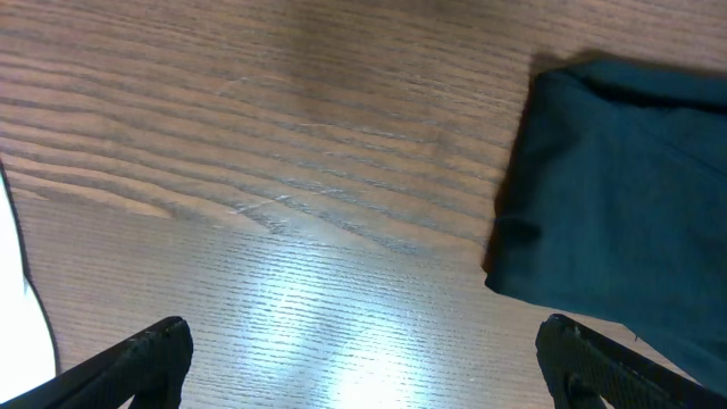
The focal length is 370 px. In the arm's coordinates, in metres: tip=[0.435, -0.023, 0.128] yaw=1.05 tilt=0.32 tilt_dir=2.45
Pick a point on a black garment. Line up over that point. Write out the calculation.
Black garment: pixel (609, 243)
Where the gripper would land: (352, 226)
Gap right in the picture ~ 0.165 m
Gap up in the picture ~ -0.010 m
Picture right, in the arm's axes = (cos(yaw), sin(yaw)) = (cos(1.05), sin(1.05)) = (0.498, 0.867)
Picture up, in the arm's axes = (-sin(yaw), cos(yaw)) = (-0.867, 0.498)
Move = gap right * picture right + gap up * picture up = 0.165 * (0.498, 0.867) + (-0.010) * (-0.867, 0.498) = (0.091, 0.138) m
Goal = tip + move = (0.435, -0.023) + (0.091, 0.138) = (0.526, 0.115) m
Length of the move = sqrt(0.091**2 + 0.138**2) = 0.165 m
Lined up before moving (within 0.02 m)? 0.165 >= 0.02, so no
